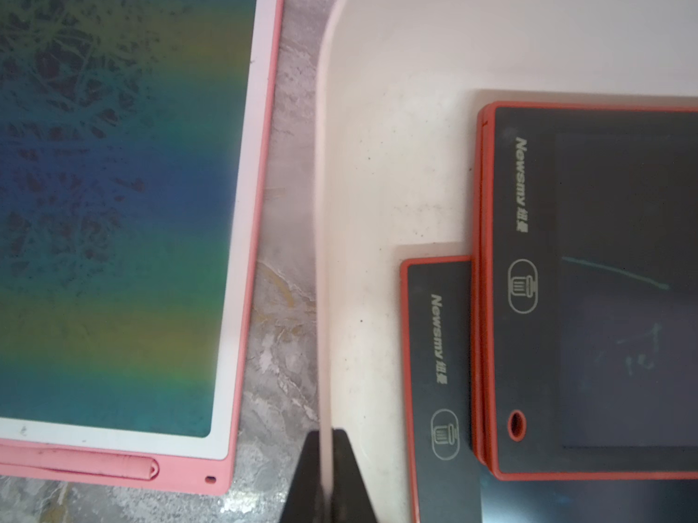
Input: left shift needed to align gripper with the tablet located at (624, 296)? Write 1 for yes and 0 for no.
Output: 0
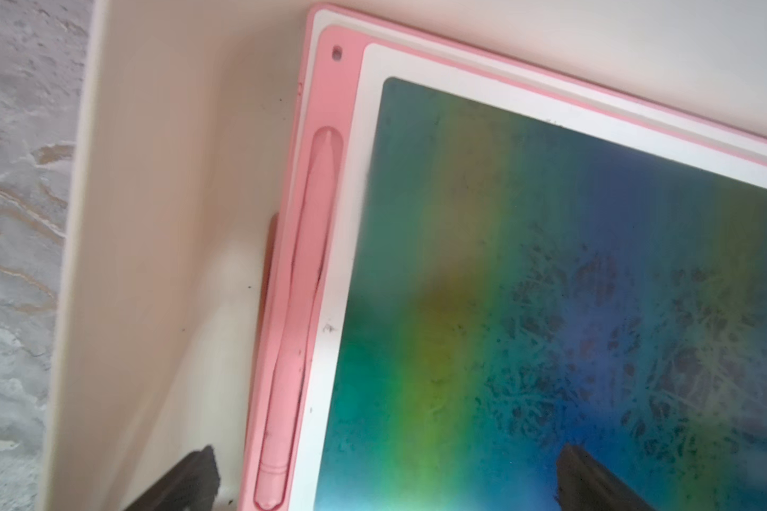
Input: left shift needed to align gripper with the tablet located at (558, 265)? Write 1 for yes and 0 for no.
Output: 0
